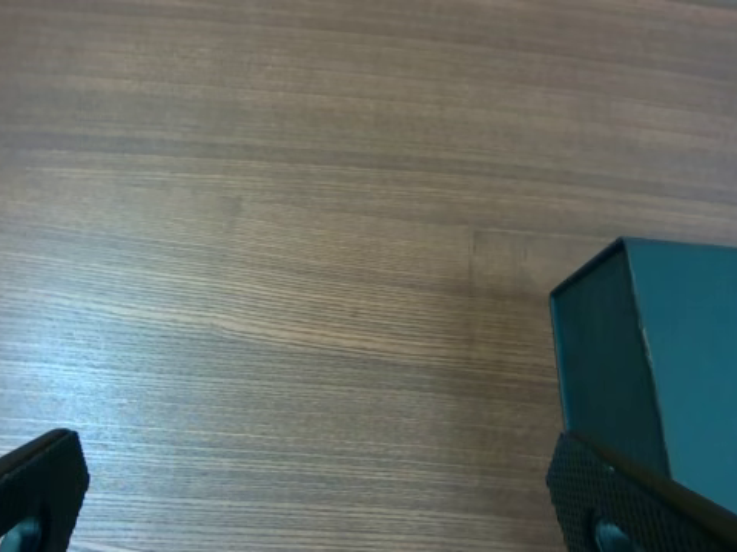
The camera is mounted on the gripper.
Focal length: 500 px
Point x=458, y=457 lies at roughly 29.2 cm from the camera.
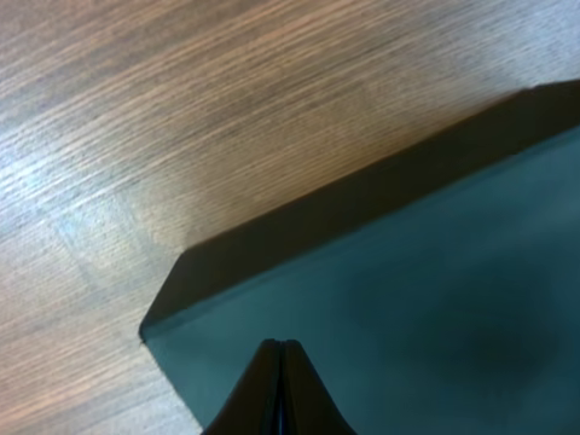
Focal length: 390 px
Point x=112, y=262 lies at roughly 20.6 cm from the camera.
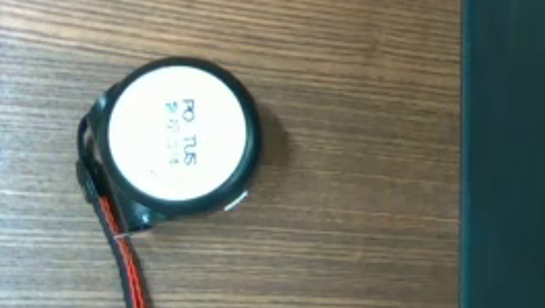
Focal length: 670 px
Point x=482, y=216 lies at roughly 25.2 cm from the camera.
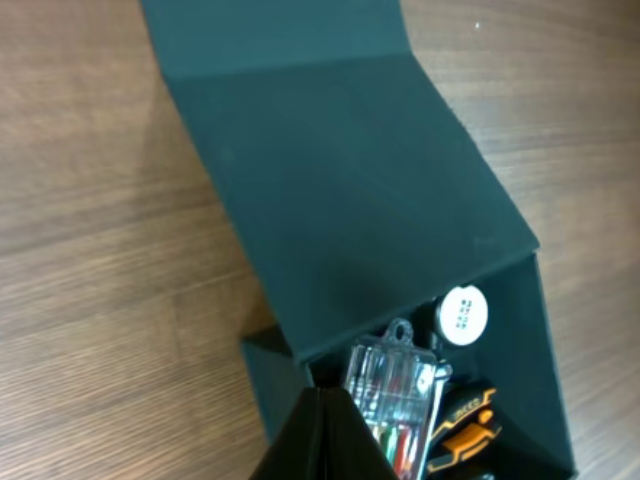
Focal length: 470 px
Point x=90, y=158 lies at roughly 26.4 cm from the camera.
